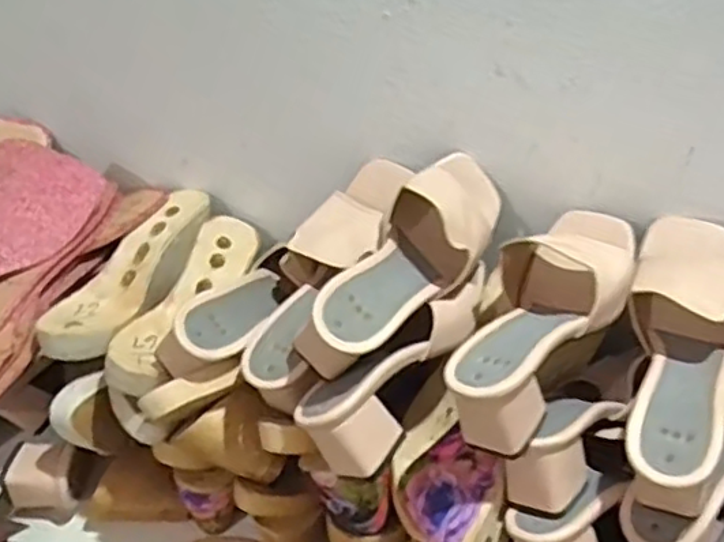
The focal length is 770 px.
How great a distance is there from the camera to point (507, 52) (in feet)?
1.972

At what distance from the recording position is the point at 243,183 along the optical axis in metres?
0.808

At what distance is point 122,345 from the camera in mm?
656

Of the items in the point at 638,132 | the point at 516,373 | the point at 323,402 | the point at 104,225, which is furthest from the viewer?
the point at 104,225

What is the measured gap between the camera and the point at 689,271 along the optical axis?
23.47 inches

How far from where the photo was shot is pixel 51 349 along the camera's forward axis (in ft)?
2.089

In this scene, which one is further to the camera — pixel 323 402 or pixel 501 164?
pixel 501 164

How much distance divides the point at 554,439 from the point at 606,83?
10.92 inches

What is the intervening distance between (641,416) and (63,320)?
0.490 m

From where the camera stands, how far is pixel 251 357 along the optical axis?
0.592m

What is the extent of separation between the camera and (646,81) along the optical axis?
1.939 feet

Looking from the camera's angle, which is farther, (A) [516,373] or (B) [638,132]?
(B) [638,132]

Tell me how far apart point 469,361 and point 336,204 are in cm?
22.3

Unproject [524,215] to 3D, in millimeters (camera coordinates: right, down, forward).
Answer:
(142, -48, 670)

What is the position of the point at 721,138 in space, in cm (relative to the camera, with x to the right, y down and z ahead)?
(27.7, -10.2, 59.3)

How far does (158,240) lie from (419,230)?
276 millimetres

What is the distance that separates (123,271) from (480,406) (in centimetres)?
40.8

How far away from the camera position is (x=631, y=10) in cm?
56.6

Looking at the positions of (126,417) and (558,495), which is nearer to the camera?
(558,495)

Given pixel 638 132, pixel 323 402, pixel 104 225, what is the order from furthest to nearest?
pixel 104 225
pixel 638 132
pixel 323 402

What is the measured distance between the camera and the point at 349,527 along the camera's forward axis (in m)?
0.622

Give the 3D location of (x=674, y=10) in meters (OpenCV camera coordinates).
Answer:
(0.227, -0.190, 0.559)

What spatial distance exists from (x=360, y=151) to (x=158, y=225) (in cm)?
22.4
